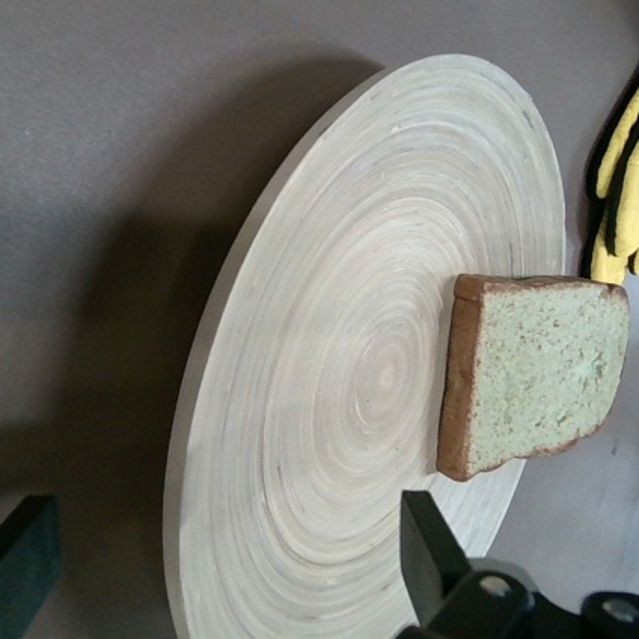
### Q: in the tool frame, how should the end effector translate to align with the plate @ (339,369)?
4.1 cm right; 1.7 cm up

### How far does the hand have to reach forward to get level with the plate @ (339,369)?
around 9.0 cm

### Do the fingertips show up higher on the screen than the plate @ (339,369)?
no

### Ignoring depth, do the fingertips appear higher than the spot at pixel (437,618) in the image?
yes

